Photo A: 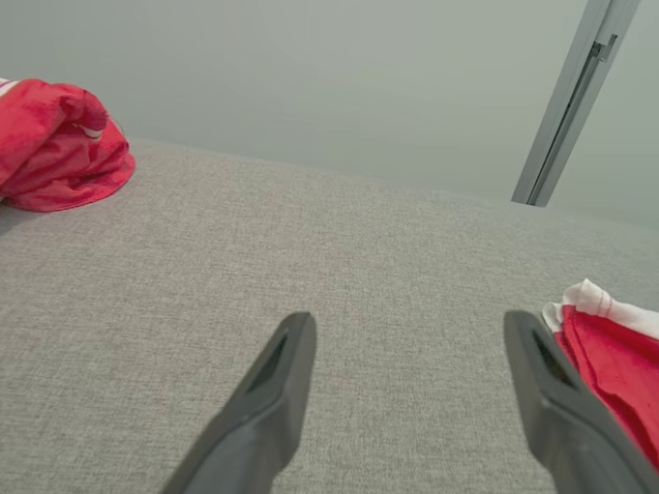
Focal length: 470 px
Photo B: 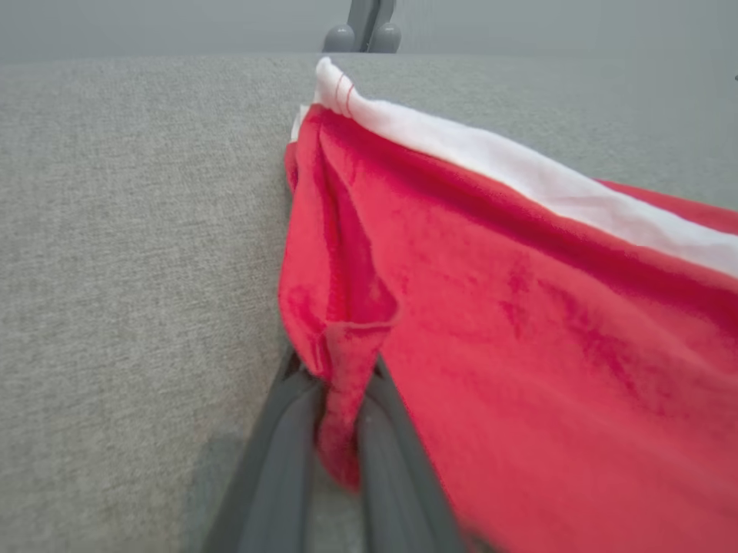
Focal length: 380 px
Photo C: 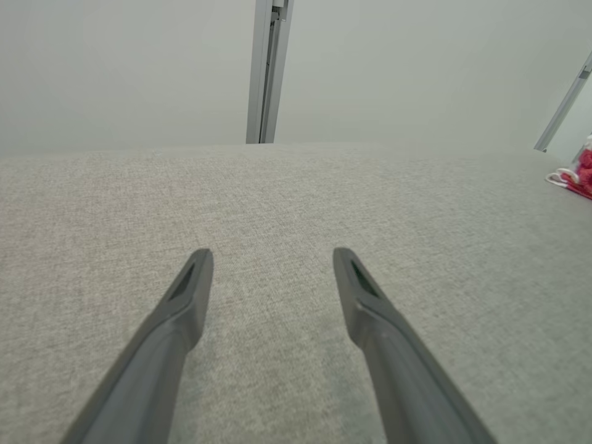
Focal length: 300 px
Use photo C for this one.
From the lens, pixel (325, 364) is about eleven centimetres away.
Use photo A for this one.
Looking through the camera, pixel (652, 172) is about sixty-nine centimetres away.
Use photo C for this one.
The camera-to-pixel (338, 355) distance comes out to eleven centimetres.
